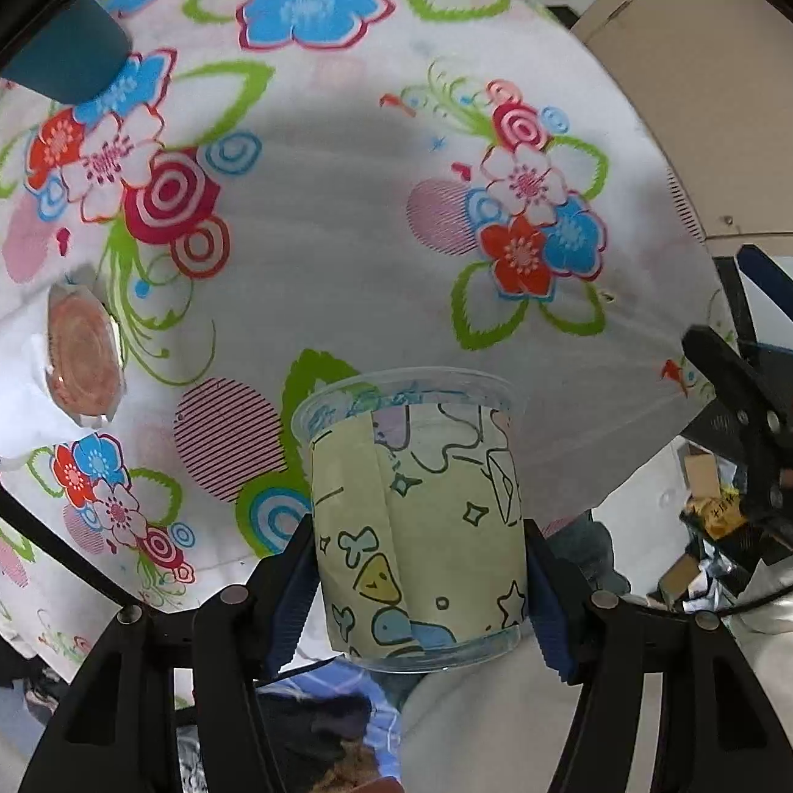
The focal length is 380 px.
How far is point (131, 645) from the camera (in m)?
0.051
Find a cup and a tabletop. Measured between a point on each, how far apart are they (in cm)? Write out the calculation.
Cup: at (421, 519), depth ≈ 8.4 cm
Tabletop: at (350, 243), depth ≈ 14.1 cm
Gap across the image ≈ 10.1 cm
Depth gap = 14.1 − 8.4 = 5.7 cm
Distance = √(gap across the image² + depth gap²) = √(10.1² + 5.7²) = 11.6 cm
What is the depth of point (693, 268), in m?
0.160
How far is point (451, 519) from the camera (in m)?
0.084
